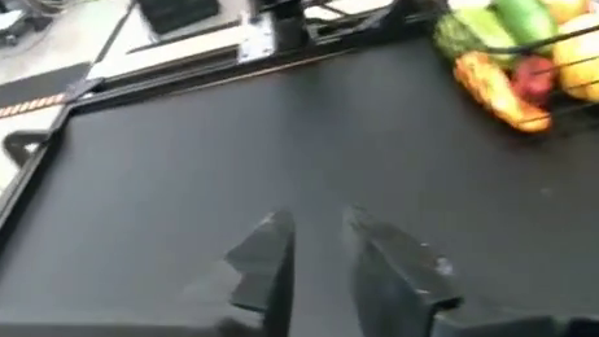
Estimate the red fruit at <534, 71>'s real width, not how big it looks in the image. (Unit: millimeters) -> 38 mm
What is the Euclidean distance between the red fruit at <534, 71> and the green cucumber at <529, 22>, in millimeters? -> 66 mm
From this vantage point, how far off is the red fruit at <534, 71>, in millimeters? -> 410 mm
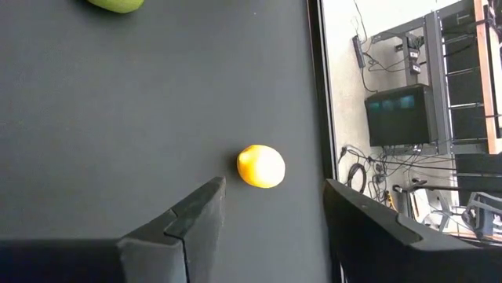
Estimate the lemon at <260, 161>'s real width, not how big it looks in the image. (Unit: millimeters) -> 63 mm
From this vantage point, how far off is the lemon at <260, 161>, in millimeters? -> 305 mm
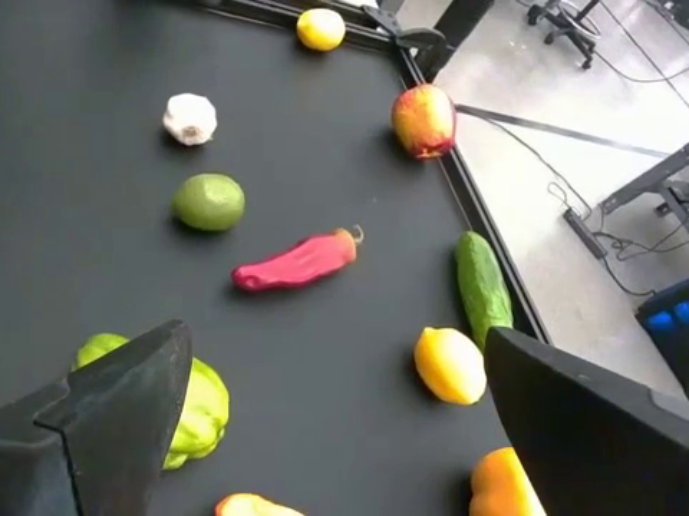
Estimate the round green lime at <208, 199>'s real width, not how big it looks in the image. (Unit: millimeters) -> 59 mm
From this vantage point, how far off is the round green lime at <208, 199>, in millimeters? -> 375 mm
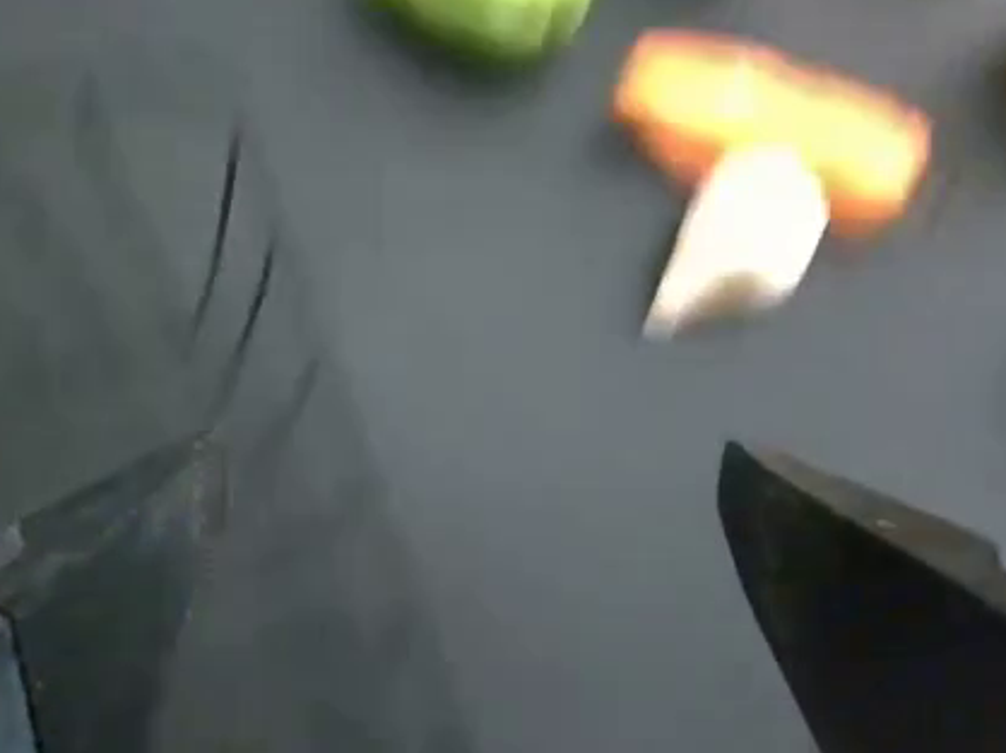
From this vantage point, how far off is the white garlic at <756, 217>, in millimeters? -> 295 mm
